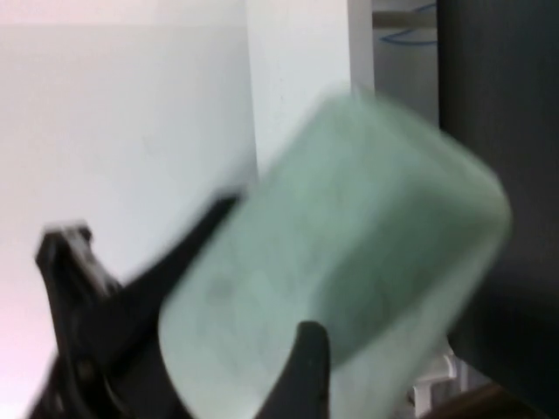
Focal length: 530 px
Estimate how far from the lens pixel [471, 122] is. Give it in inches.
21.4 inches
distance from camera to pixel [272, 128]? Give it in inches.
35.3 inches
What's the straight distance from pixel [106, 233] over to pixel [272, 128]? Give it in inches.
12.6 inches
I want to know how far pixel [471, 122] is from pixel [93, 92]. Give it in inches.
21.3 inches
please estimate depth for pixel [93, 92]
Give it in inches.
31.2 inches
Need the closer of pixel [515, 311] and pixel [179, 80] to the camera.
pixel [515, 311]
